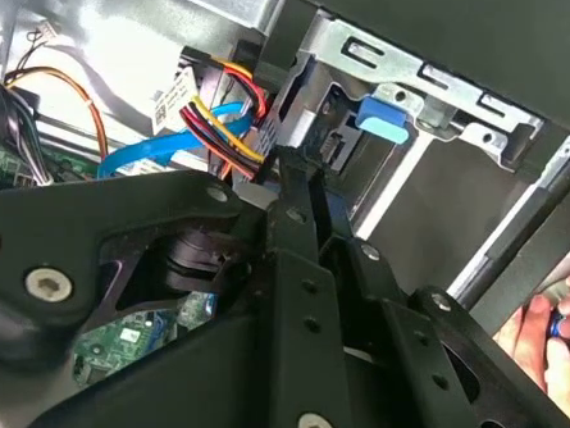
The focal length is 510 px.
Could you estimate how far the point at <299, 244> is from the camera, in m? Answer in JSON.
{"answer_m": 0.110}
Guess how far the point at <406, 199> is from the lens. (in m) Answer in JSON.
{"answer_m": 0.285}
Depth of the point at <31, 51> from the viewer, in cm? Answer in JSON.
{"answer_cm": 27.6}
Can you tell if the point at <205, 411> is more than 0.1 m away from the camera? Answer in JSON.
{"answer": false}
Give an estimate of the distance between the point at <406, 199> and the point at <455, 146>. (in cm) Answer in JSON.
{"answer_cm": 4.4}
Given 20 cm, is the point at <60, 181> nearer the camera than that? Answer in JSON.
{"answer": false}
